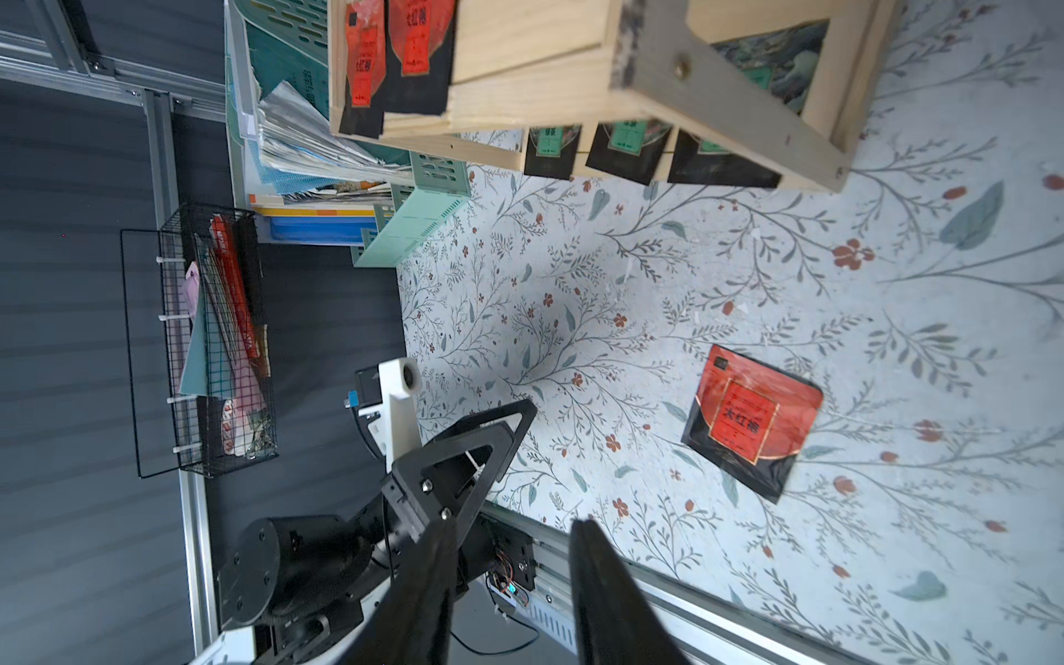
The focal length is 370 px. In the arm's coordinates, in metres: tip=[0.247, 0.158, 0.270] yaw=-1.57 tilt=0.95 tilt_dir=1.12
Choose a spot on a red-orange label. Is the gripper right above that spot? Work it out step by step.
Red-orange label: at (744, 412)
Spot straight below the gripper: (814, 380)
Gap right in the image ≈ -0.040 m
Gap up in the image ≈ -0.030 m
Image right, in the arm's axes = (cos(yaw), sin(yaw)) = (cos(-1.57), sin(-1.57)) = (0.001, -1.000)
Image up, in the arm's axes = (-sin(yaw), cos(yaw)) = (1.000, 0.001)
Move = gap right × image right + gap up × image up = -0.040 × (0.001, -1.000) + (-0.030) × (1.000, 0.001) = (-0.030, 0.040) m
Goal = tip + move = (0.247, 0.158) + (-0.030, 0.040) = (0.217, 0.198) m
Distance to move = √((-0.030)² + 0.040²) = 0.050 m
Lined up (within 0.02 m)? 0.050 ≥ 0.02, so no
